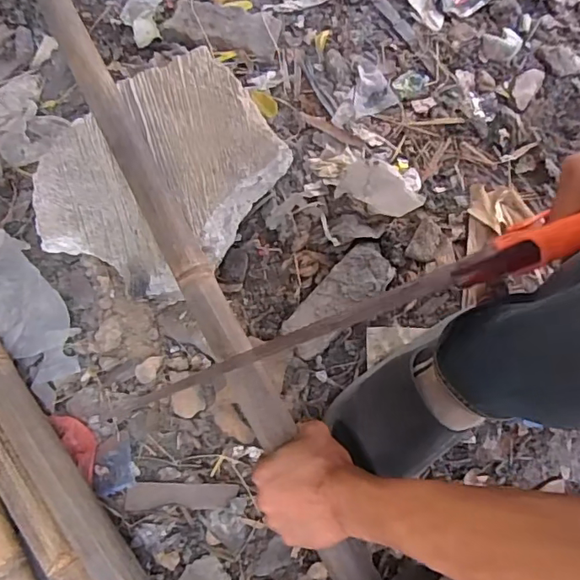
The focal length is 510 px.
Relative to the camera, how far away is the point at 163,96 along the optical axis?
633mm

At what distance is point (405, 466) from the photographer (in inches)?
20.88

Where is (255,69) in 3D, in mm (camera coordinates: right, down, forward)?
(-47, -303, 699)

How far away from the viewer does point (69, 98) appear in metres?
0.71

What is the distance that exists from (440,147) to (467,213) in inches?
4.20

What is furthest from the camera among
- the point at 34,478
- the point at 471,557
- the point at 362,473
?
the point at 34,478

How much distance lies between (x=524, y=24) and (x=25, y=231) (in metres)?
0.76

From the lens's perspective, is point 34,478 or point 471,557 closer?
point 471,557

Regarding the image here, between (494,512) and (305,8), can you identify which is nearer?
(494,512)

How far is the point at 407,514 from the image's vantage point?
386 mm

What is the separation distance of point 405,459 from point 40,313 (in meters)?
0.45

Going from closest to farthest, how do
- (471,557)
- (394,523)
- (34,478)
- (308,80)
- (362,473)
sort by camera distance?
(471,557), (394,523), (362,473), (34,478), (308,80)

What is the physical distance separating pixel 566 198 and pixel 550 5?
1.695 ft

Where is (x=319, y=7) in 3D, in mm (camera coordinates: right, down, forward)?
(44, -416, 748)

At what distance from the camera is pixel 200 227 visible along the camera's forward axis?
58.9 cm

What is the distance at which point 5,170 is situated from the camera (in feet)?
2.23

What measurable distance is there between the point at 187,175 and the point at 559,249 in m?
0.40

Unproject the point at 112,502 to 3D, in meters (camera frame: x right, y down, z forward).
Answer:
(-0.207, 0.249, 0.595)

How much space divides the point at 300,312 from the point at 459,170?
29.1 cm

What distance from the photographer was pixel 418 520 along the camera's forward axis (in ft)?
1.24

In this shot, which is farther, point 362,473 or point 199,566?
point 199,566

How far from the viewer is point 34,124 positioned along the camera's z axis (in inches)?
27.11

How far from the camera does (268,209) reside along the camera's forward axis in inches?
25.21
